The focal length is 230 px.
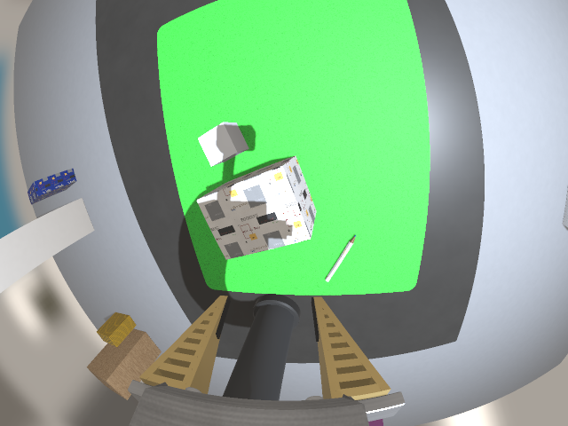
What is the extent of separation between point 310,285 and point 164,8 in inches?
21.94

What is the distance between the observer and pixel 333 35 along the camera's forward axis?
0.231 metres

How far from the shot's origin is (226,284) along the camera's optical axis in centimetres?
41.5

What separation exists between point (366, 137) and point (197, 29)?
30.5 centimetres

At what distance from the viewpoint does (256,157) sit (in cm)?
31.5

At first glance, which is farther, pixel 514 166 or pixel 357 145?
pixel 514 166

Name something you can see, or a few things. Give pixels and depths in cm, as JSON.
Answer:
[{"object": "cube", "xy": [223, 143], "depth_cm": 27.2}, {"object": "box", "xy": [260, 210], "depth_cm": 24.5}, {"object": "pencil", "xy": [340, 259], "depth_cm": 33.8}]

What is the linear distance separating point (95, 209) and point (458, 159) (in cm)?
247.6

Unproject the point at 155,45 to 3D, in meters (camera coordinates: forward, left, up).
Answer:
(0.273, 0.220, 0.286)

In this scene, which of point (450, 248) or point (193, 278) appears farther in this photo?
point (193, 278)

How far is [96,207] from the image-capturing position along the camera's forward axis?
163.7cm

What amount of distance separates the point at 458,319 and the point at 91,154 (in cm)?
241.8

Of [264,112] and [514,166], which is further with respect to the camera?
[514,166]

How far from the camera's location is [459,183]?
10.38 inches

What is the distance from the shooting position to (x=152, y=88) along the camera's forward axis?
0.303 meters

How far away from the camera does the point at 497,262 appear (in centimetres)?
107.7

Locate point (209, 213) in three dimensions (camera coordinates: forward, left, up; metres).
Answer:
(0.260, 0.089, -0.001)

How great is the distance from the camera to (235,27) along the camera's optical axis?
0.810 ft
